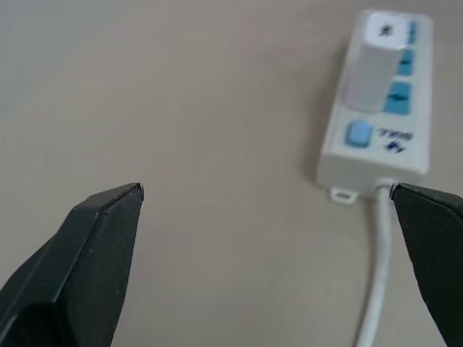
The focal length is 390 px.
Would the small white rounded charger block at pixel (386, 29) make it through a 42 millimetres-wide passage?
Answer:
Yep.
